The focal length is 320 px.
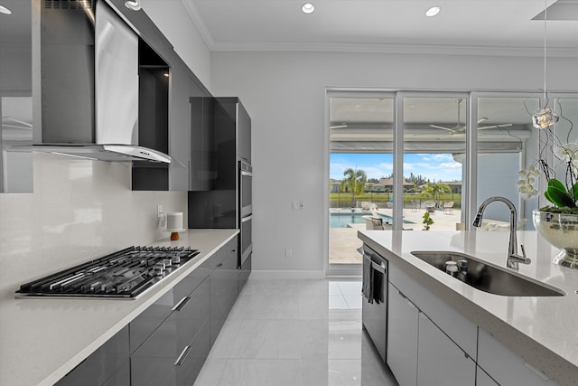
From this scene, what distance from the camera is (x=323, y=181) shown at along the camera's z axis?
4449 millimetres

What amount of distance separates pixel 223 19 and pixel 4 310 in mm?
3592

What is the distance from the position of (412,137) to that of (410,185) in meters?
0.69

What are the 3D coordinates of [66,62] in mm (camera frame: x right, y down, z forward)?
(-876, -512, 1241)

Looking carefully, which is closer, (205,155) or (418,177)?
(205,155)

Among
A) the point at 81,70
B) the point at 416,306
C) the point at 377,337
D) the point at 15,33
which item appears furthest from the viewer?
the point at 377,337

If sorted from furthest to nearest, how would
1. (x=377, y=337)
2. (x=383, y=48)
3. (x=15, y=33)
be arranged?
(x=383, y=48), (x=377, y=337), (x=15, y=33)

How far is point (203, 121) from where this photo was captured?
308cm

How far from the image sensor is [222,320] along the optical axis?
9.00 feet

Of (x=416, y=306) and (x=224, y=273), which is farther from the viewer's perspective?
(x=224, y=273)

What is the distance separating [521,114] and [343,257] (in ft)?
10.9

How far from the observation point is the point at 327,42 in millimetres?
4316

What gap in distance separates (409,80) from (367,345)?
11.7 ft

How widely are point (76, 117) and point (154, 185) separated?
1055mm

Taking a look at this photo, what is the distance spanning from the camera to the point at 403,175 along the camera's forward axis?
179 inches

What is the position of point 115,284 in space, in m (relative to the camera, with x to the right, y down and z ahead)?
(-0.77, 0.40, 1.40)

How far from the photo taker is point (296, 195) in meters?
4.43

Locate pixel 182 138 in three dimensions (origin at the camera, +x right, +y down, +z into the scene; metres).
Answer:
(-0.83, -0.42, 2.46)

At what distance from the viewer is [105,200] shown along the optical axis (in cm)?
202

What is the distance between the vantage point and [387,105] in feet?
15.0

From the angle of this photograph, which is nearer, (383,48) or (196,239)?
(196,239)

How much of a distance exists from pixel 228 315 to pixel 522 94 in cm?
498

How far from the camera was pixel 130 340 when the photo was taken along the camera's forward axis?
1.19 m
